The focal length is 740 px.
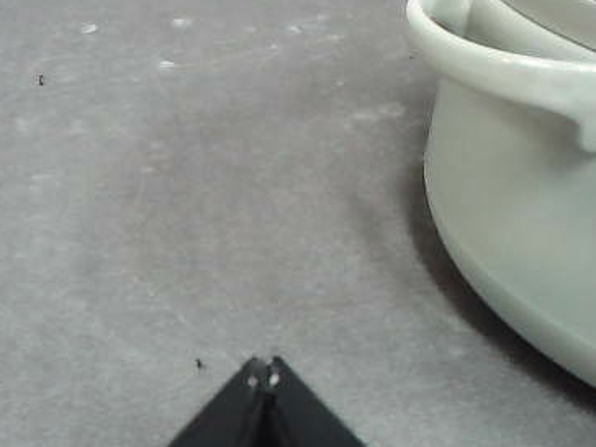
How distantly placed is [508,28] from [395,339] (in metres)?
0.119

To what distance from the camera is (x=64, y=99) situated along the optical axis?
0.431 meters

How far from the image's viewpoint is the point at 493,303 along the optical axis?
0.870 feet

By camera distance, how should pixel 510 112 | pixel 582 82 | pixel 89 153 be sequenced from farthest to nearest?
pixel 89 153
pixel 510 112
pixel 582 82

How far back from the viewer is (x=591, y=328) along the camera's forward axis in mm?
226

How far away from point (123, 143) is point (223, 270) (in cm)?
12.0

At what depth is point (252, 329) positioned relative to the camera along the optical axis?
28.2 cm

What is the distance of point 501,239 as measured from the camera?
248mm

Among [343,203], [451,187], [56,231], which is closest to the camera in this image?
[451,187]

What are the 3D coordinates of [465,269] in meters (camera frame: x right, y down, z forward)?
(0.062, 0.017, 0.277)

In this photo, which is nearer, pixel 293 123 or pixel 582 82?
pixel 582 82

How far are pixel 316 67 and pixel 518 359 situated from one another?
25.9 cm

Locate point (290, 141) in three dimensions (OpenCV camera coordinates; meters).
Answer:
(-0.004, -0.044, 0.398)

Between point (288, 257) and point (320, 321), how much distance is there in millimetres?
41

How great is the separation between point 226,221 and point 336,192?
57 mm

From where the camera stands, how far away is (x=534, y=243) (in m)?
0.234

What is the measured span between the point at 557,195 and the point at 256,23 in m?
0.356

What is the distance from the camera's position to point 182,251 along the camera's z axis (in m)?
0.319

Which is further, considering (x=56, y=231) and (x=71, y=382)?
(x=56, y=231)

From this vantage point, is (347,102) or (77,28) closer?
(347,102)

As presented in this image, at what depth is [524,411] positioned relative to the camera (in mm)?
255

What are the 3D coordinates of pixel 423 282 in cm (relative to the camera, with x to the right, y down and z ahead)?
(5.1, 2.4, 30.8)

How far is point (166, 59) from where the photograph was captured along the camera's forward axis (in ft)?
1.574
